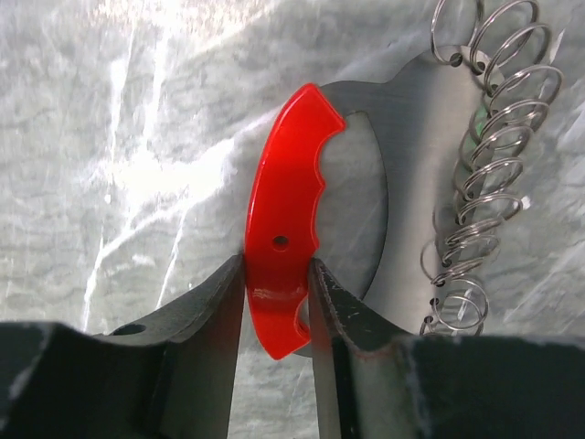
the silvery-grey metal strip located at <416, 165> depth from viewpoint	0.135 metres
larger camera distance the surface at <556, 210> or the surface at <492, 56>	the surface at <556, 210>
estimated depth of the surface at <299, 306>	0.153 metres
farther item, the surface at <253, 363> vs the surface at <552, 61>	the surface at <253, 363>
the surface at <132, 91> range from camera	0.123 metres
